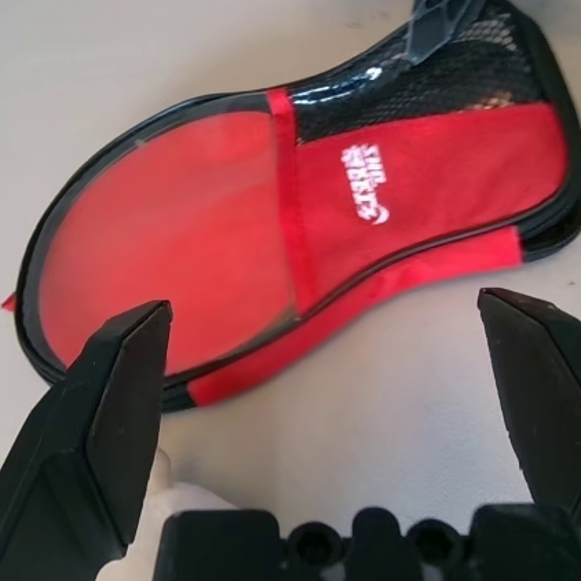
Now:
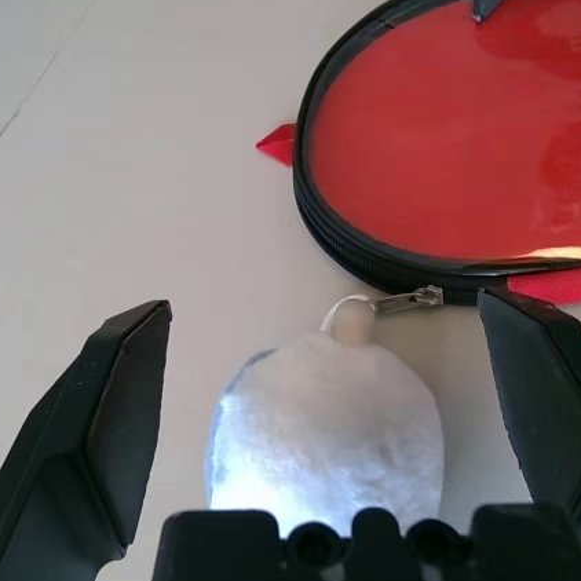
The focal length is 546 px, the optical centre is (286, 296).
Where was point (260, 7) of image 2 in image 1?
[109, 133]
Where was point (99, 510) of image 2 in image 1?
on the gripper
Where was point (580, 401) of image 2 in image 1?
on the gripper
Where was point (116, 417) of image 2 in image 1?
on the gripper
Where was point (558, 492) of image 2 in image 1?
on the gripper
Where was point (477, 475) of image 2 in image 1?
out of view
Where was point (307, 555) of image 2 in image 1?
on the gripper
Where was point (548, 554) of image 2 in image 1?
on the gripper
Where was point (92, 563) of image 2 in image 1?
on the gripper
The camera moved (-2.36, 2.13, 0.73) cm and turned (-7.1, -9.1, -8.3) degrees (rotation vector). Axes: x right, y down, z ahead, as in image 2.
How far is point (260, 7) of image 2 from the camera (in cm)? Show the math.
Match in image 1: (109, 133)
Lens distortion: small
Corrected for the turn = (109, 133) rotated by (7.1, 9.1, 8.3) degrees = (225, 45)
Shift in y = 45 - 7 = 38 px
Pixels from centre = 45 - 296 = -251 px
Depth = (focal length × move down - pixels from centre × move ahead) / shift = (546 × 2.13 - (-251) × 0.73) / 38 = (1162.98 - (-183.23)) / 38 = 1346.21 / 38 = 35.4 cm
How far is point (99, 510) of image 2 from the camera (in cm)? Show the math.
Match in image 1: it moves with the camera, so can't triangulate
Depth by eye ≈ 8.6 cm
